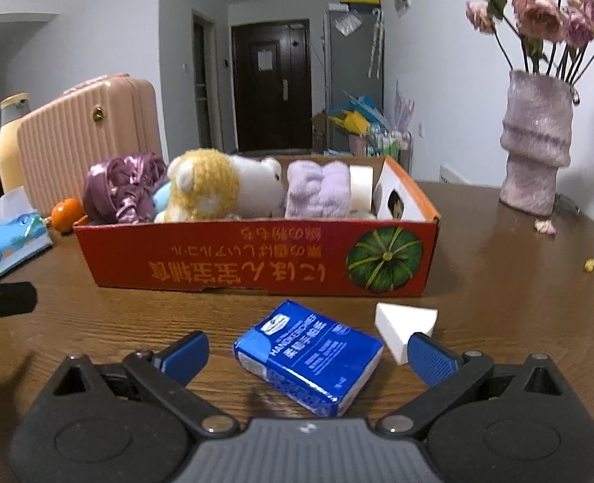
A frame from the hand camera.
Operator: Relative to the camera, is the surface at (193, 125) nearer than the surface at (371, 35)? True or false?
Robot: False.
Operator: What's the depth to the surface at (441, 322)? I need it in millimetres. Roughly is fine. Just the number.
Robot: 213
Operator: Determine whether the surface at (256, 76) is positioned at a distance of less than 3000 millimeters from the camera. True or false?
Robot: False.
Operator: How far off is the surface at (516, 110) from whoever took this picture? I need it in millimetres. Roughly is fine. Just the number.
Robot: 370
